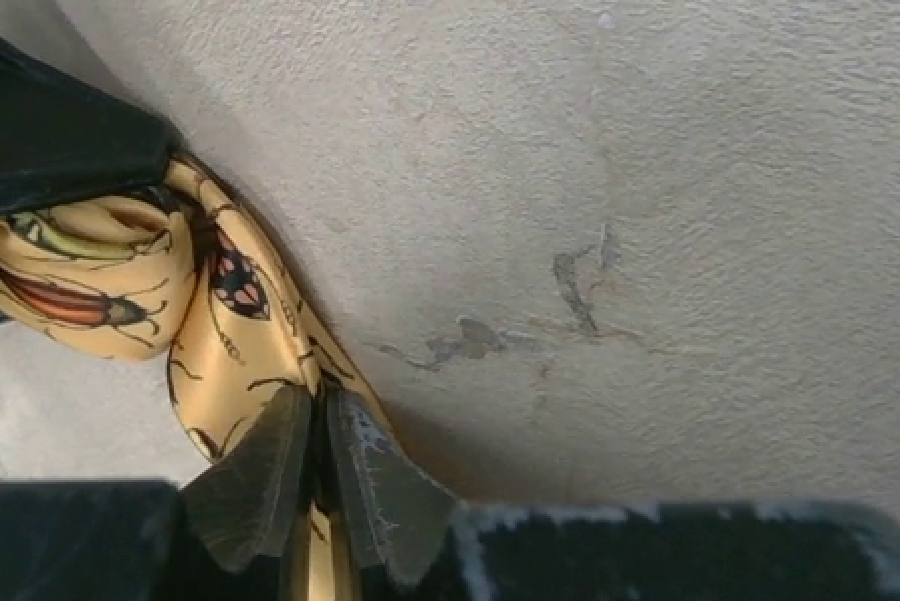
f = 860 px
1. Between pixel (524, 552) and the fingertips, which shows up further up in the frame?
the fingertips
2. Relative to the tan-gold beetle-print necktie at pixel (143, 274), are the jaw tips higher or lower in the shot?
lower
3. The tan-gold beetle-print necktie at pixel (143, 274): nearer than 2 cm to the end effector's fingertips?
no
